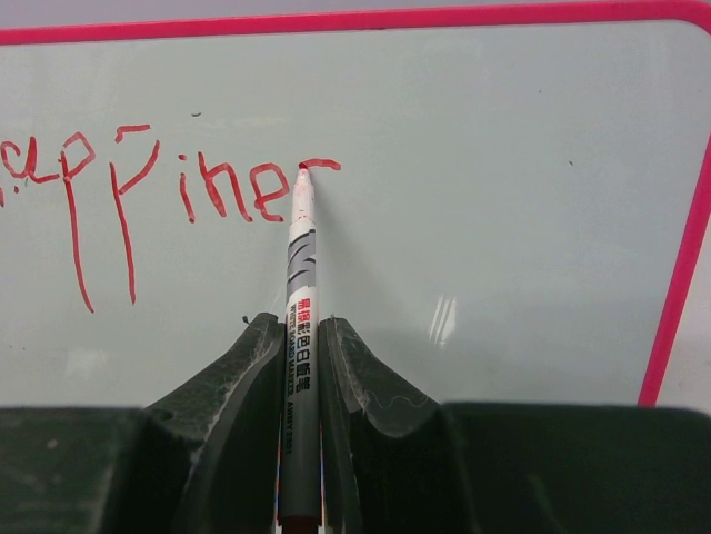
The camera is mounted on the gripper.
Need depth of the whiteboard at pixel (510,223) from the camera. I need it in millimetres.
189 mm
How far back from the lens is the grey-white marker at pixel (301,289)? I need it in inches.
5.7 in
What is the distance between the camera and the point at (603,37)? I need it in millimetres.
169 mm
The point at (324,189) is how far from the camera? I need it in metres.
0.194 m
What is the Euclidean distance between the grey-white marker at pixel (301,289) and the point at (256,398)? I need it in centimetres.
6.4 cm
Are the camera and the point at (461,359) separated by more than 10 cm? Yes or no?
yes
